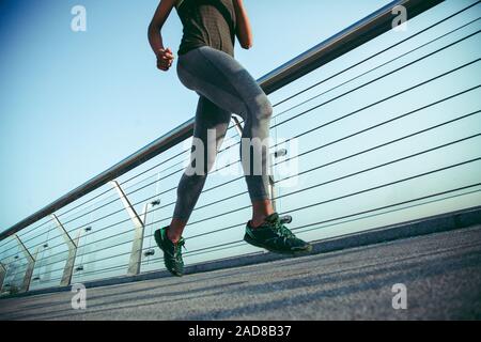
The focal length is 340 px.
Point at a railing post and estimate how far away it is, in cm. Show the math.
Pixel: (137, 231)
Edges: (115, 181), (139, 273)
Apparent size = √((139 - 115)² + (273 - 181)²) = 95 px
Actual size ≈ 80.5 cm
Distance = focal length × actual size / apparent size = 340 × 80.5 / 95 = 288.1 cm
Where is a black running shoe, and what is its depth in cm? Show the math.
Pixel: (276, 237)
Edges: (246, 228), (311, 249)
Apparent size = √((311 - 246)² + (249 - 228)²) = 68 px
Actual size ≈ 27.2 cm
Distance = focal length × actual size / apparent size = 340 × 27.2 / 68 = 136.0 cm
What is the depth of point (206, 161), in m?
1.640
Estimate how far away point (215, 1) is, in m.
1.651
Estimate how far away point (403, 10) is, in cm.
163.6
